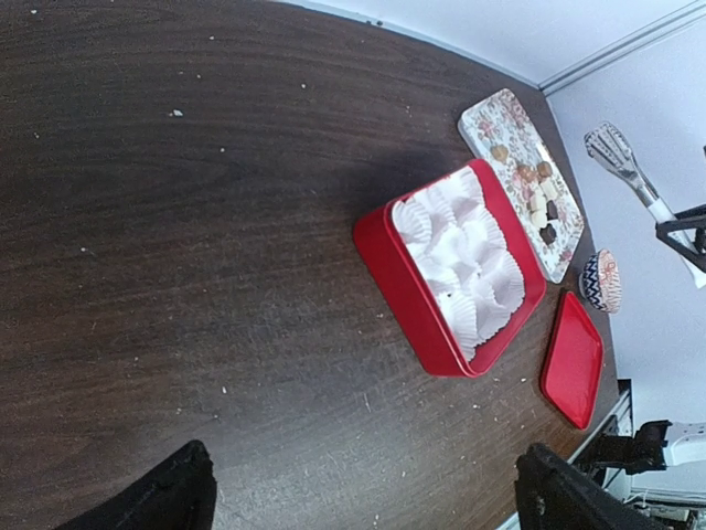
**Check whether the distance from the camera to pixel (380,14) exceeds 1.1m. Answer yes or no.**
No

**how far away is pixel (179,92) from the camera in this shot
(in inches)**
11.0in

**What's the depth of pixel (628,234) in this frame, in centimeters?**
64.2cm

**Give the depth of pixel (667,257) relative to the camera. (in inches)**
22.7in

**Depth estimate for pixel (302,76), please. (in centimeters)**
35.6cm

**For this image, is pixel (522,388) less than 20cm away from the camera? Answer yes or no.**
No

